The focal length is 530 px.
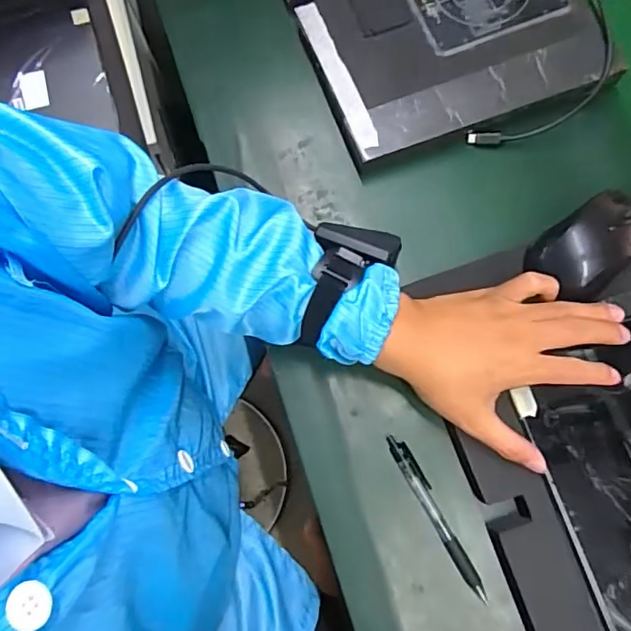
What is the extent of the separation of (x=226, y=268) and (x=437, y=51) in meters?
0.301

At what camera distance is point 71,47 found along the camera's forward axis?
2.222 feet

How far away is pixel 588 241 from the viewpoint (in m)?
0.423

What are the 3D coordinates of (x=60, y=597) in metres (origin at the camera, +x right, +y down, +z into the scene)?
(-0.123, 0.136, 0.253)

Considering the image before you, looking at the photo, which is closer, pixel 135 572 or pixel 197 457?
pixel 135 572

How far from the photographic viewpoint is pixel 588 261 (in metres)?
0.424

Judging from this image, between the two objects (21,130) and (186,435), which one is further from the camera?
(186,435)

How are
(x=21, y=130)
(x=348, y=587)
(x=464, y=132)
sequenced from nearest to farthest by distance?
1. (x=21, y=130)
2. (x=348, y=587)
3. (x=464, y=132)

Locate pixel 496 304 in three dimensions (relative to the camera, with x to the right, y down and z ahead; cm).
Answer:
(13.8, -0.9, 40.6)

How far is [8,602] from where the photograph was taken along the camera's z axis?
224 mm

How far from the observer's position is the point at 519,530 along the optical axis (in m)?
0.406

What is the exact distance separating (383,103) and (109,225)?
0.282 m

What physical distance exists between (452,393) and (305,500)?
29.50 inches

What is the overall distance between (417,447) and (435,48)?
1.199 feet

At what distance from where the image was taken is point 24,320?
0.269m

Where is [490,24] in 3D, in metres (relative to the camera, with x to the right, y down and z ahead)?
(0.164, -0.273, 0.492)

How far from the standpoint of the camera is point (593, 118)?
1.579 ft

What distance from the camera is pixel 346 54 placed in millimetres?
498

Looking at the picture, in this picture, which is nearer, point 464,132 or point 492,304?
point 492,304

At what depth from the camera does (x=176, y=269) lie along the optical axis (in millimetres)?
392

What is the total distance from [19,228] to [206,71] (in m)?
0.343

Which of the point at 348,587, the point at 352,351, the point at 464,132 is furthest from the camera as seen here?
the point at 464,132

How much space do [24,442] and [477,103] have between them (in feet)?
1.464
